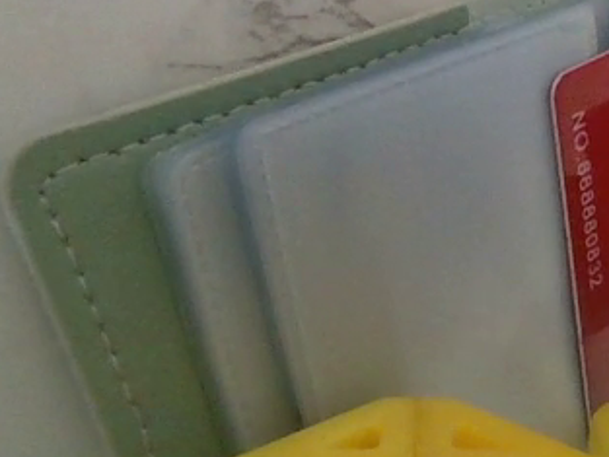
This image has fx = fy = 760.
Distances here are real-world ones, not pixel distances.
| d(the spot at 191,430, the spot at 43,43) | 4.3 cm |
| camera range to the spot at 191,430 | 8.7 cm |
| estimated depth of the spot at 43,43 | 7.4 cm |
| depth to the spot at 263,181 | 8.2 cm |
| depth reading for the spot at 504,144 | 9.6 cm |
